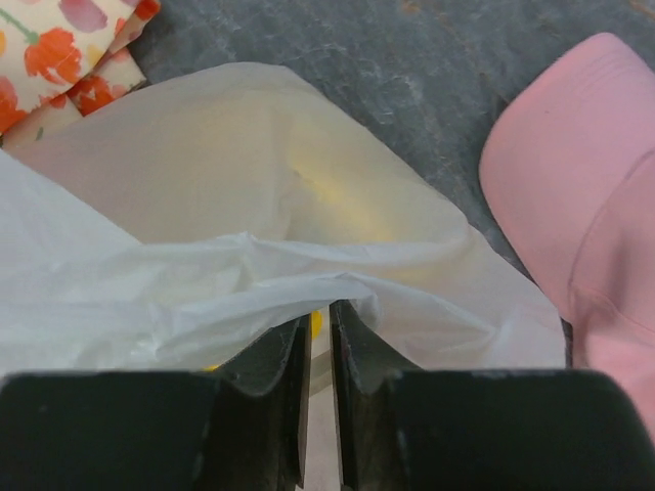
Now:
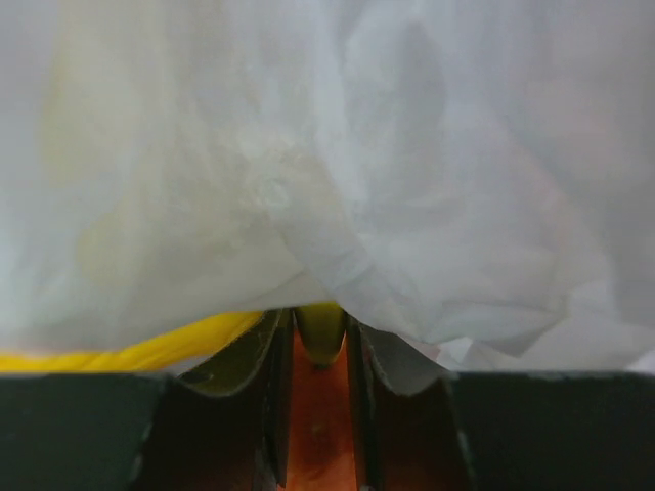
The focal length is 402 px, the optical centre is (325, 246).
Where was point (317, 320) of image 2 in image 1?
moved
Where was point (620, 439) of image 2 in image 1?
on the gripper
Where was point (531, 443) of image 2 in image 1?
on the gripper
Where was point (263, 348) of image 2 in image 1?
on the gripper
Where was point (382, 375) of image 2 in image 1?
on the gripper
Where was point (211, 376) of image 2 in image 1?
on the gripper
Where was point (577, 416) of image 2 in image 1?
on the gripper
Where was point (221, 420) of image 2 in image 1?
on the gripper
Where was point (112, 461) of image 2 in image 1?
on the gripper
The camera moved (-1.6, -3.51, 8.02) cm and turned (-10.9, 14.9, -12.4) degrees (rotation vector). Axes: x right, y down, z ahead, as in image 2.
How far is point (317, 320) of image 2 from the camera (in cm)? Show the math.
Match in image 1: it moved, so can't triangulate
Depth ≈ 12.5 cm
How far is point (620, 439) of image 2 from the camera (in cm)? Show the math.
Match in image 1: it moves with the camera, so can't triangulate
Depth ≈ 3.1 cm
